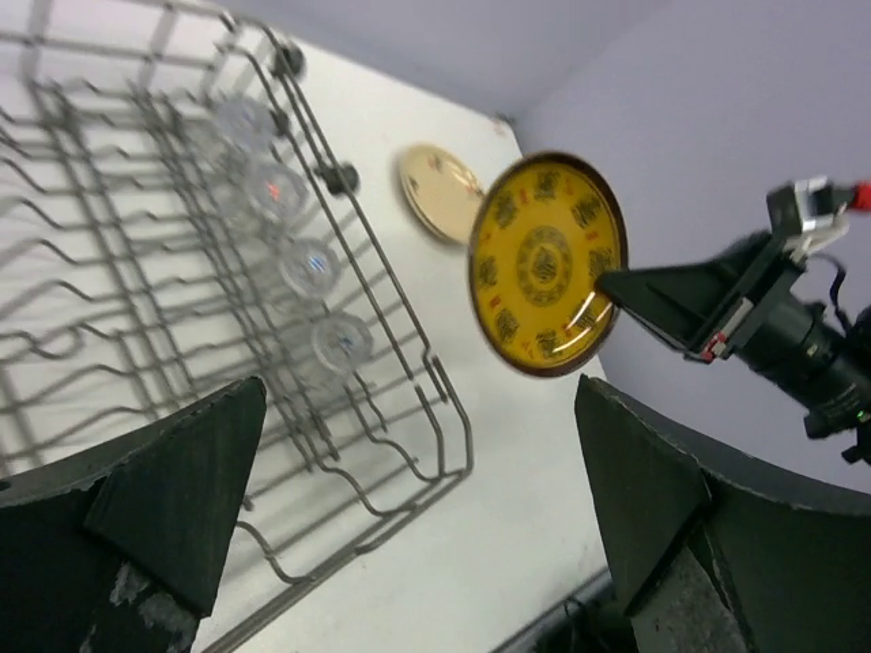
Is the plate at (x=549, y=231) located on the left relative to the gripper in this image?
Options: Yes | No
No
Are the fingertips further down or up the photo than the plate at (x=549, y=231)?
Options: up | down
down
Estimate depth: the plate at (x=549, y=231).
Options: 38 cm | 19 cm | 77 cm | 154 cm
38 cm
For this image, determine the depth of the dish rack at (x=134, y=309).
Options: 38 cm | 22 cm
38 cm
